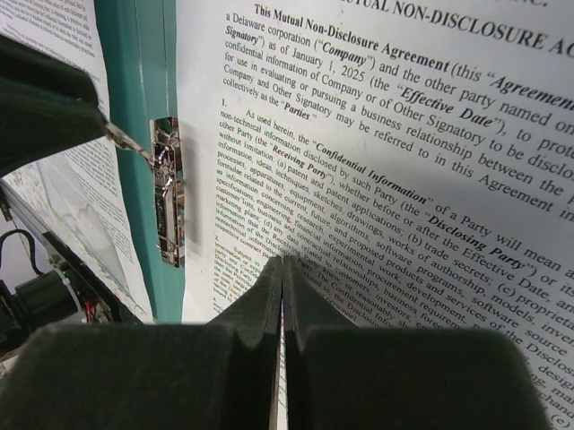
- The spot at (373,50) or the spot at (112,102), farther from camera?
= spot at (112,102)
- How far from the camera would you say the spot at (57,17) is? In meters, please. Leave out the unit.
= 0.209
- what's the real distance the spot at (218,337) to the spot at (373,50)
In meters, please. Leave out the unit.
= 0.088
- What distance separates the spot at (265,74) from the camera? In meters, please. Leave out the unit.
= 0.121
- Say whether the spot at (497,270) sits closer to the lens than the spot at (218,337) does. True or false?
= false
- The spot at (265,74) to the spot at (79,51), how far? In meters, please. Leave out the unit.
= 0.154
